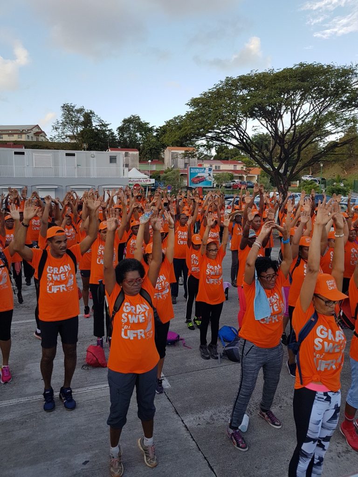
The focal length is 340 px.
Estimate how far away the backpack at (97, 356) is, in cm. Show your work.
Endpoints: (96, 344), (96, 367)
Actual size ≈ 30.9 cm
Size in pixels = 367 - 344 = 23 px
Distance = focal length × actual size / size in pixels = 340 × 30.9 / 23 = 456.8 cm
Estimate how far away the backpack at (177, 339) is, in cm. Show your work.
Endpoints: (166, 343), (191, 347)
Actual size ≈ 39.0 cm
Size in pixels = √((191 - 166)² + (347 - 343)²) = 25 px
Distance = focal length × actual size / size in pixels = 340 × 39.0 / 25 = 530.4 cm
